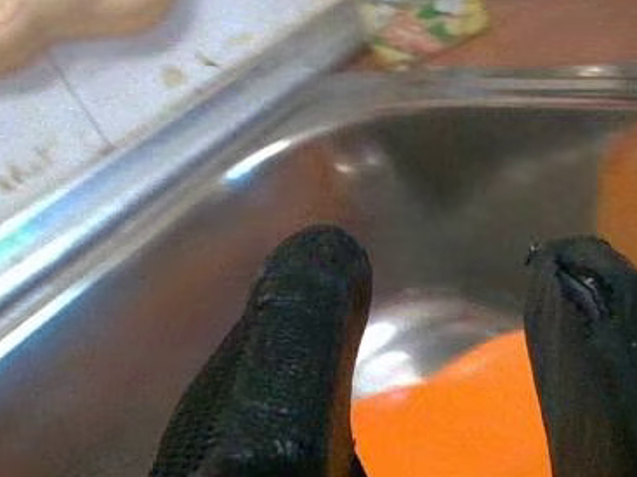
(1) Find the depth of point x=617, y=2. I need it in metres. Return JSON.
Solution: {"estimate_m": 0.374}
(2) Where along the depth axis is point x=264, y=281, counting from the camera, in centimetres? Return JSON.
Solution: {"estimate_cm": 8.4}
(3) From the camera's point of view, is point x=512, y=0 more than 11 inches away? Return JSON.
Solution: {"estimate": true}
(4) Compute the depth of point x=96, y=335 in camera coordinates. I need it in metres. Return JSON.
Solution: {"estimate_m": 0.368}
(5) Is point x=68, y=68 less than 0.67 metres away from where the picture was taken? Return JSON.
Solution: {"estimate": true}
